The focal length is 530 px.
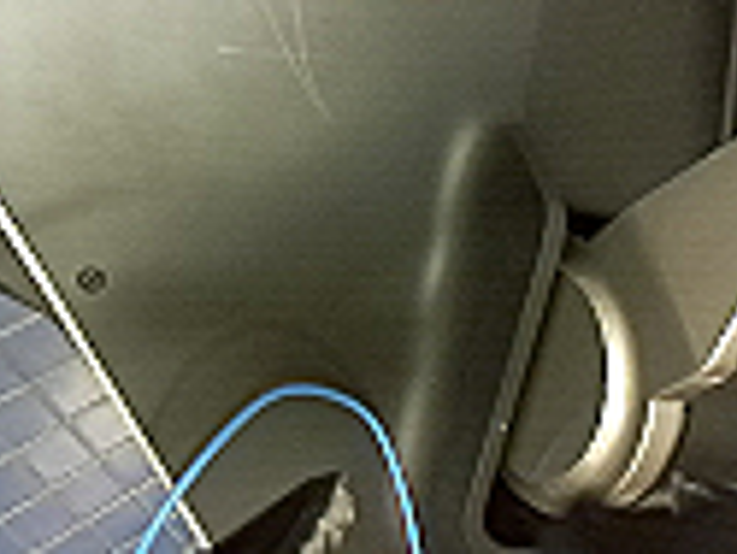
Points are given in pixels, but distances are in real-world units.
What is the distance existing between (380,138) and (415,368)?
10.8cm

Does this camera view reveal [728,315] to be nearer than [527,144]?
Yes

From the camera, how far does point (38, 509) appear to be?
53.6 centimetres

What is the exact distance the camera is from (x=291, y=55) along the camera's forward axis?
219mm

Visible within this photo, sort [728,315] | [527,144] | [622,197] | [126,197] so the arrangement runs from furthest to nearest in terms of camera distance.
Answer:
1. [622,197]
2. [527,144]
3. [126,197]
4. [728,315]

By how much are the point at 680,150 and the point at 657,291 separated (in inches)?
7.19

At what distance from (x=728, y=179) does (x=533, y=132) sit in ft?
0.413

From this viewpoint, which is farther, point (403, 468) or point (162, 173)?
point (403, 468)

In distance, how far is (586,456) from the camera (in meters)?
0.204

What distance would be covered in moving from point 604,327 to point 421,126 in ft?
0.387

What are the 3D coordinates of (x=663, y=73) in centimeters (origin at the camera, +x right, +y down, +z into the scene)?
(18.4, -12.7, 31.9)

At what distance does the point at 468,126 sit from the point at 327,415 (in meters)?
0.150

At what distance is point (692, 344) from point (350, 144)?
0.157m

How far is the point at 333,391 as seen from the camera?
24.0cm

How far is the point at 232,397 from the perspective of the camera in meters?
0.229

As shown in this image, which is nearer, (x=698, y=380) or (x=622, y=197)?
(x=698, y=380)

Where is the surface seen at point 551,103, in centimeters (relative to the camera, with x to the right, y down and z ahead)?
(10.4, -9.9, 29.6)

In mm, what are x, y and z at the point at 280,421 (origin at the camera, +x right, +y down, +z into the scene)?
(-39, 64, 236)

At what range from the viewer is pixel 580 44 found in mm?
299

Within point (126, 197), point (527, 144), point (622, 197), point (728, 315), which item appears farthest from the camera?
point (622, 197)

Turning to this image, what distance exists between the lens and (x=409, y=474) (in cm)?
26.2

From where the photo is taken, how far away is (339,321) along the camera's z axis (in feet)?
0.788

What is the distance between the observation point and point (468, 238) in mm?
242
